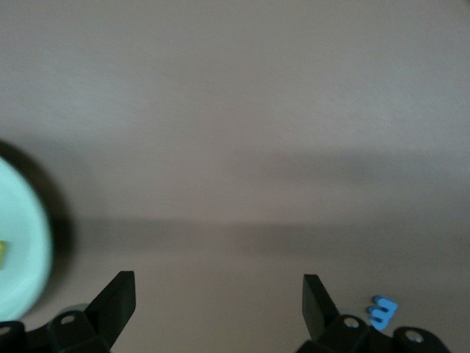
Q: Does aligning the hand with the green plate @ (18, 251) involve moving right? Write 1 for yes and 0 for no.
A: 0
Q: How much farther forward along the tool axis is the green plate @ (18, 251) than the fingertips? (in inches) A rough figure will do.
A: 4 in
